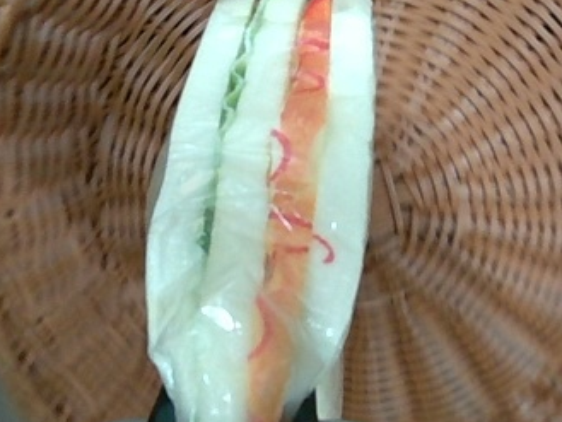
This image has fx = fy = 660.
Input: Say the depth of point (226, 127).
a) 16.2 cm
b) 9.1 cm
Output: a
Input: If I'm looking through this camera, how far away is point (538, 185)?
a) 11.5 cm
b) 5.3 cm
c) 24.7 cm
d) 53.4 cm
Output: c
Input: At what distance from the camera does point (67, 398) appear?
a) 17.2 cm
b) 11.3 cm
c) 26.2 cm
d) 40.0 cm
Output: c
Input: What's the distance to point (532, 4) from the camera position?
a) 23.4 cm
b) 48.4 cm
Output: a
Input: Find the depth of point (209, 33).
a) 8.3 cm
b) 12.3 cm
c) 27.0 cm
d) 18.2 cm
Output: d
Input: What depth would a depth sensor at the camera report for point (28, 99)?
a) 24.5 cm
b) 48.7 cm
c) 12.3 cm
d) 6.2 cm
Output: a
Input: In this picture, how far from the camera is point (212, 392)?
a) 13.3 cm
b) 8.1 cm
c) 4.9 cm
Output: a
